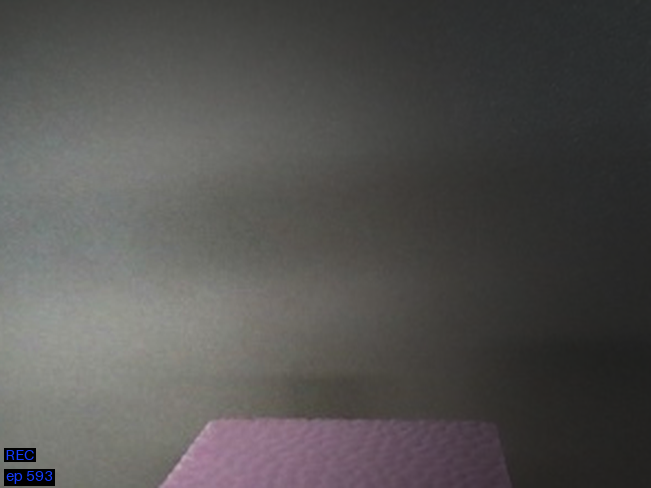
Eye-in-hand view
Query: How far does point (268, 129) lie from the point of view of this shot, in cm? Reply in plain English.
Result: I'd estimate 25 centimetres.
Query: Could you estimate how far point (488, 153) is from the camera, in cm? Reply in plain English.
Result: I'd estimate 24 centimetres.
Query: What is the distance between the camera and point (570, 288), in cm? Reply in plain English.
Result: Somewhere near 24 centimetres.
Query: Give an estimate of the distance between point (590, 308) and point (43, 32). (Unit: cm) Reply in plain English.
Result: About 18 centimetres apart.
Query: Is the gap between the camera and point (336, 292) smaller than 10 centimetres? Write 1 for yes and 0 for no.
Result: 0
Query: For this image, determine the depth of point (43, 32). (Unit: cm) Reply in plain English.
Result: Roughly 26 centimetres.
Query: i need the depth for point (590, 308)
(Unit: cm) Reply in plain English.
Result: It's roughly 24 centimetres from the lens.
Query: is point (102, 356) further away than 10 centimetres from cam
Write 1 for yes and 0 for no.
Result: 1
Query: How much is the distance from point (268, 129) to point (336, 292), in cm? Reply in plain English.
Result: Best guess: 5 centimetres.
